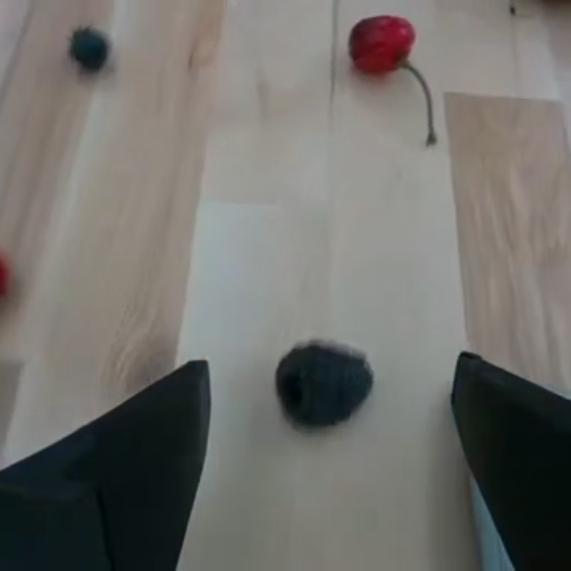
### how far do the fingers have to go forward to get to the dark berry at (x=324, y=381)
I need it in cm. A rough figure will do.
2 cm.

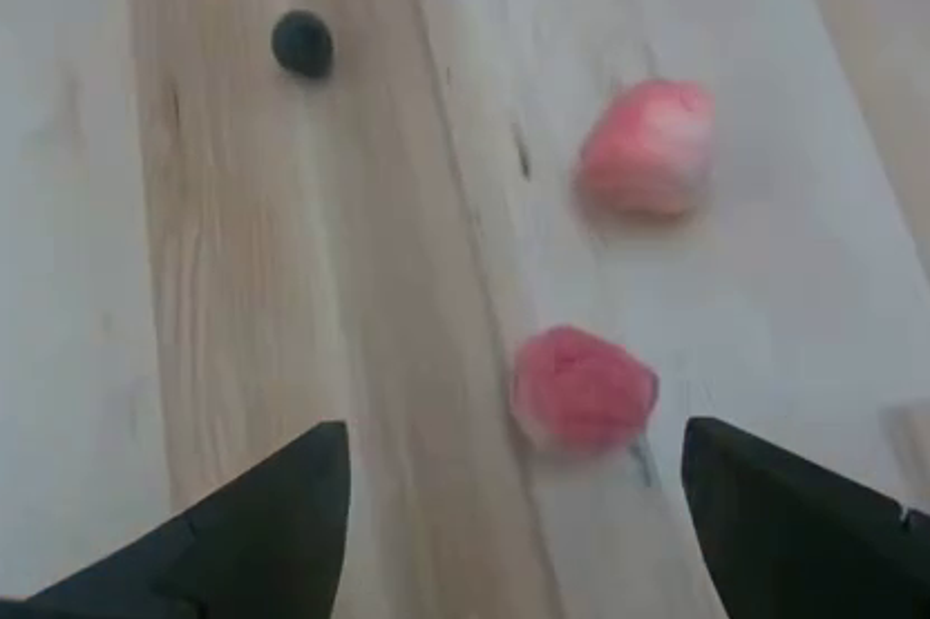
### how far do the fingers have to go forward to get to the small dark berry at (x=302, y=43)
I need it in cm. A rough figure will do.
10 cm.

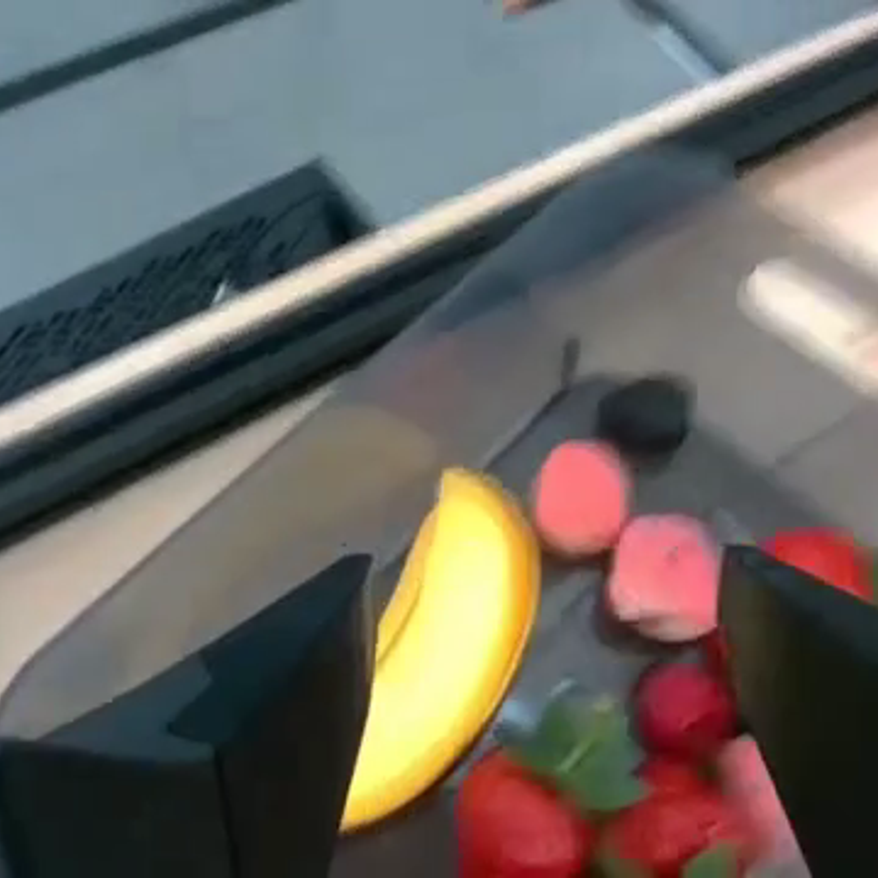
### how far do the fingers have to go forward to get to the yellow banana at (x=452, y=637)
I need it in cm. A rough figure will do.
6 cm.

